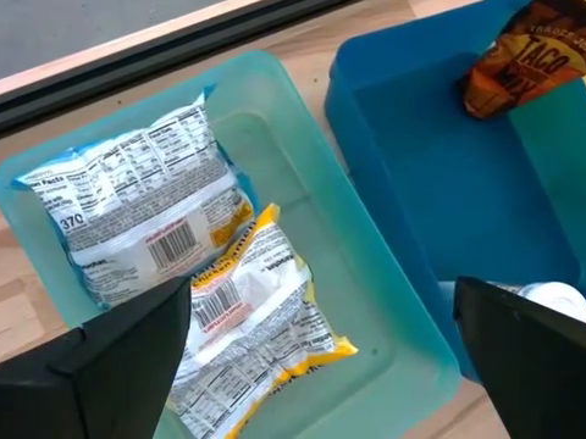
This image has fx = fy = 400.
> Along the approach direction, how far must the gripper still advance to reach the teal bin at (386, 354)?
approximately 15.8 centimeters
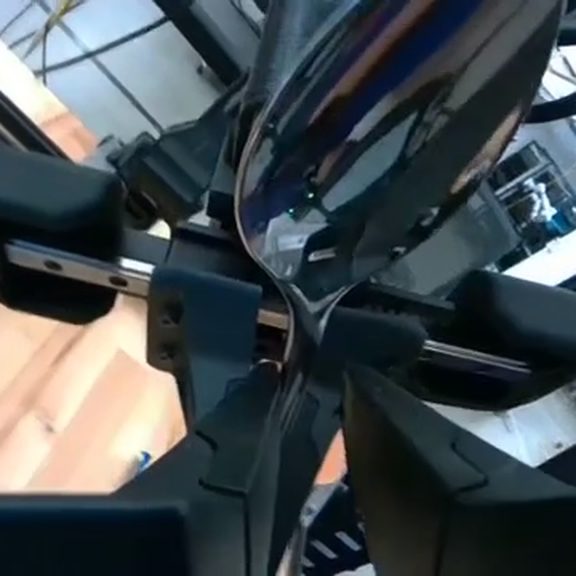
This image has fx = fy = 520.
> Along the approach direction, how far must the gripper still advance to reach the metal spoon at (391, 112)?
approximately 0.8 centimeters
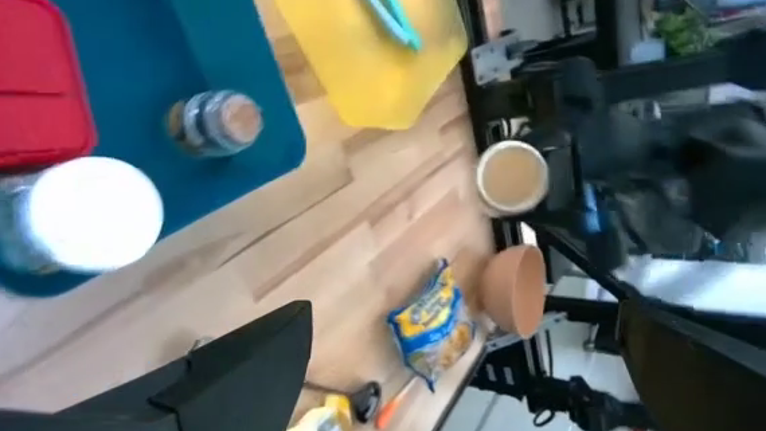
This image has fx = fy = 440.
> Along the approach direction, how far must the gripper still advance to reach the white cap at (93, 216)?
approximately 6.3 centimeters
